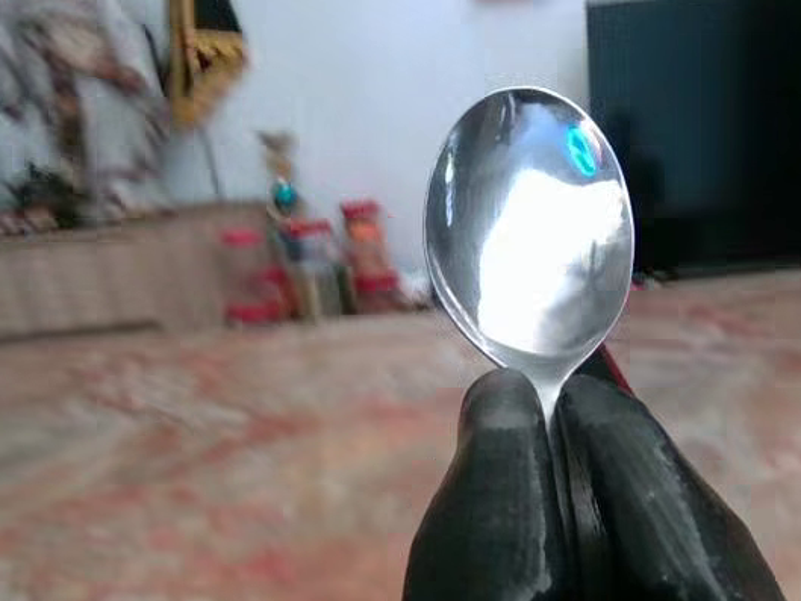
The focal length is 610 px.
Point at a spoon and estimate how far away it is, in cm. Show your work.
Location: (530, 227)
Edges: (443, 150), (621, 312)
Apparent span = sqrt((621 - 443)^2 + (312 - 150)^2) = 241 px
Physical span ≈ 4.6 cm
Distance = focal length * physical span / apparent span = 610 * 4.6 / 241 = 11.6 cm
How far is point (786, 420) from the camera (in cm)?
45.3
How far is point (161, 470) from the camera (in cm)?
48.0
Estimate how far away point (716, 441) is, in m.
0.436
